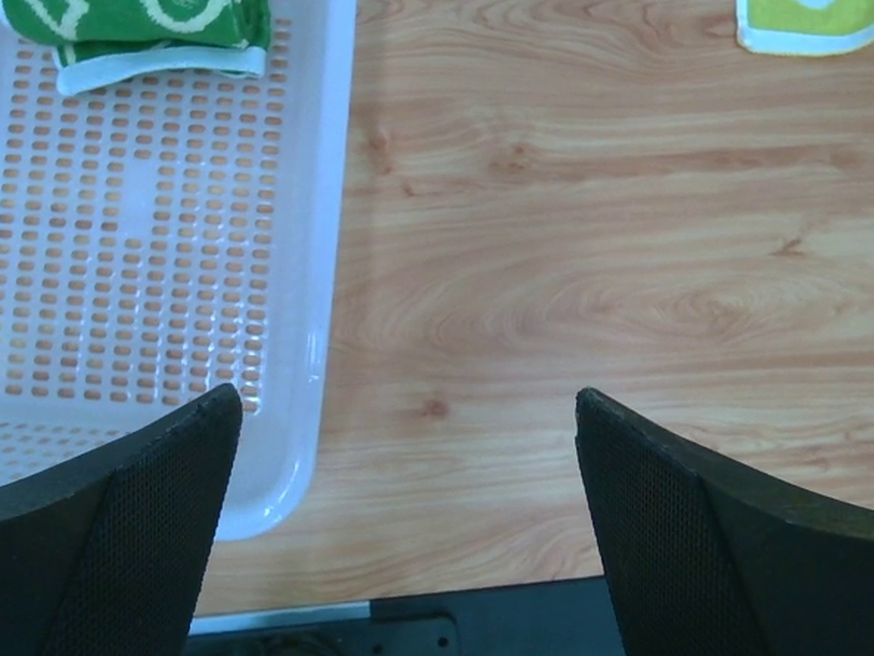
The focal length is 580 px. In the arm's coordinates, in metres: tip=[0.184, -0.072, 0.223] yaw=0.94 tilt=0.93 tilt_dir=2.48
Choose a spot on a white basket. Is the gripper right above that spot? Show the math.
White basket: at (154, 261)
Spot straight below the gripper: (397, 380)
Offset right in the image ≈ -0.152 m
Offset up in the image ≈ 0.074 m
Image right, in the arm's axes = (cos(yaw), sin(yaw)) = (cos(0.94), sin(0.94)) = (0.590, 0.808)
Image up, in the arm's axes = (-sin(yaw), cos(yaw)) = (-0.808, 0.590)
Move = offset right × image right + offset up × image up = -0.152 × (0.590, 0.808) + 0.074 × (-0.808, 0.590) = (-0.149, -0.079) m
New position = tip + move = (0.184, -0.072) + (-0.149, -0.079) = (0.035, -0.151) m
Length of the move = √((-0.149)² + (-0.079)²) = 0.169 m
Lined up (within 0.02 m)? 0.169 ≥ 0.02, so no
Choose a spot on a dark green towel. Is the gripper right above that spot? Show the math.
Dark green towel: at (139, 11)
Spot straight below the gripper: (397, 380)
Offset right in the image ≈ -0.140 m
Offset up in the image ≈ 0.199 m
Image right, in the arm's axes = (cos(yaw), sin(yaw)) = (cos(0.94), sin(0.94)) = (0.590, 0.808)
Image up, in the arm's axes = (-sin(yaw), cos(yaw)) = (-0.808, 0.590)
Move = offset right × image right + offset up × image up = -0.140 × (0.590, 0.808) + 0.199 × (-0.808, 0.590) = (-0.243, 0.004) m
New position = tip + move = (0.184, -0.072) + (-0.243, 0.004) = (-0.059, -0.068) m
Length of the move = √((-0.243)² + 0.004²) = 0.243 m
Lined up (within 0.02 m)? 0.243 ≥ 0.02, so no
